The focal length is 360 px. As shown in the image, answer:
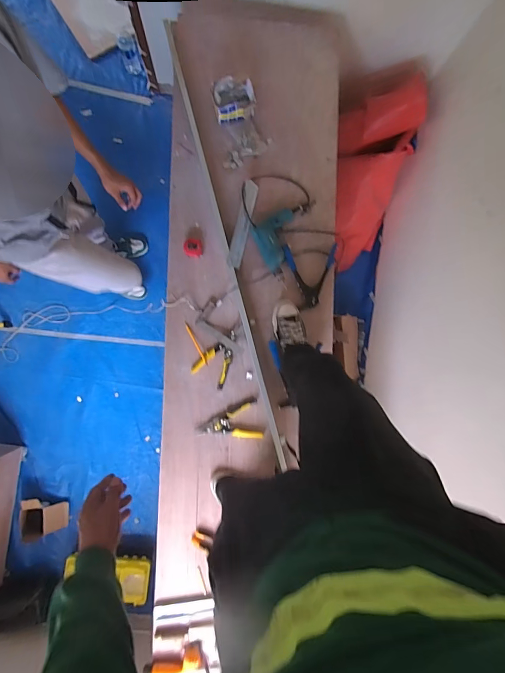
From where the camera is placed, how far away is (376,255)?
1.907 m

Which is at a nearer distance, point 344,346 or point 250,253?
point 250,253

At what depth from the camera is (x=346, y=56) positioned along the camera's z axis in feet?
4.532

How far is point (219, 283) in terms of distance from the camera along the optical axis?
1265 mm

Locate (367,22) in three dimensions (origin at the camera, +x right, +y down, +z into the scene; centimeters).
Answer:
(52.6, -143.7, 166.3)

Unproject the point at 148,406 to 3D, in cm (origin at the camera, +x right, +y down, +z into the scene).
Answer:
(-57.1, 38.0, 198.7)

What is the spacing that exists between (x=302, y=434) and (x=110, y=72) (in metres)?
2.019

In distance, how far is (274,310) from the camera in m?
1.259

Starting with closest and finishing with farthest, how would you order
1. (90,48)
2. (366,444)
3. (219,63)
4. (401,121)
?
(366,444) → (219,63) → (401,121) → (90,48)

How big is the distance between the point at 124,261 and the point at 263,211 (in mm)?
532

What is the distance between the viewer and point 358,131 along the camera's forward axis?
1.544 meters

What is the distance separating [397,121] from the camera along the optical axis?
5.010 ft

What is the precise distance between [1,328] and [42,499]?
877 mm

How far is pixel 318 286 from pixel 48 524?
176.7 centimetres

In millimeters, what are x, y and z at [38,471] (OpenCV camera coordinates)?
(-1058, 669, 1799)

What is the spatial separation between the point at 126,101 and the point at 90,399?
1.547 meters

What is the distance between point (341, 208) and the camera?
173.3 cm

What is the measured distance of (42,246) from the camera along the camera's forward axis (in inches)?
39.91

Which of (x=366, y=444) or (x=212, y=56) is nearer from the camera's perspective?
(x=366, y=444)

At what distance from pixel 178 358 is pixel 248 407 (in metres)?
0.302

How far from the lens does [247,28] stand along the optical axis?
4.096 feet

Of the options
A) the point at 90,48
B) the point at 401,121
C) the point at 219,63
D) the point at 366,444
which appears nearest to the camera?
the point at 366,444
